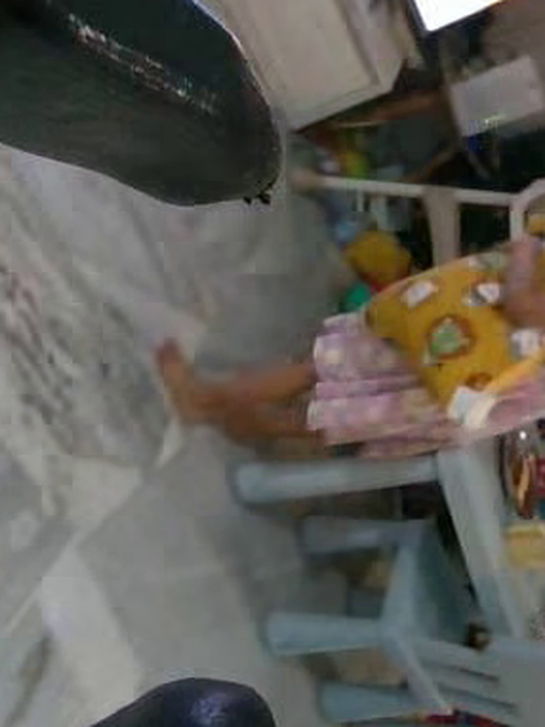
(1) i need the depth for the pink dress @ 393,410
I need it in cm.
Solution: 117.2
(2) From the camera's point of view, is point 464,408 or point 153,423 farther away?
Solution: point 153,423
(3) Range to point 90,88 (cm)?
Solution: 7.0
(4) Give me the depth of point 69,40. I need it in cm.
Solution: 6.3
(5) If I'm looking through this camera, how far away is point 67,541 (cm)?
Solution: 110.6
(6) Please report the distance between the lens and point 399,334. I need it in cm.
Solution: 112.3
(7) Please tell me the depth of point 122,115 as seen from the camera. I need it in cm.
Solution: 7.5
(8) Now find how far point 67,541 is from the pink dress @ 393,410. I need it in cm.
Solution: 51.7
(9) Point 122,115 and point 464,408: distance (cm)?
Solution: 99.2
